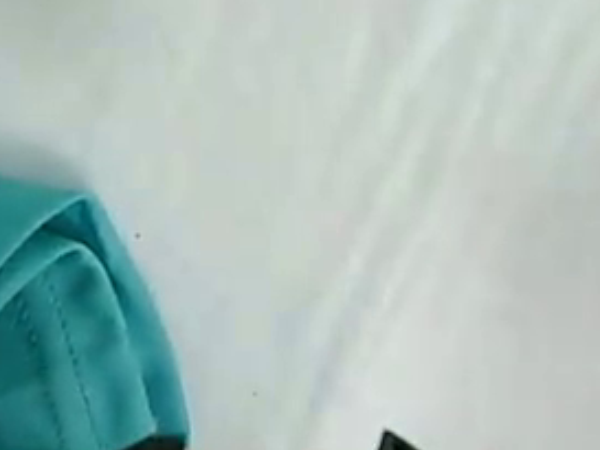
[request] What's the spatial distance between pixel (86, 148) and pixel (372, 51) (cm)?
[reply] 5 cm.
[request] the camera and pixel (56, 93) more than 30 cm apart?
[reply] No.
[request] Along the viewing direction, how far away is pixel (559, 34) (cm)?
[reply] 18 cm.
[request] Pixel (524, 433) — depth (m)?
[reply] 0.21 m.
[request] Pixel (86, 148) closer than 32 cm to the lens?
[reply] Yes.
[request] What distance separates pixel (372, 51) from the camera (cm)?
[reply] 18 cm.
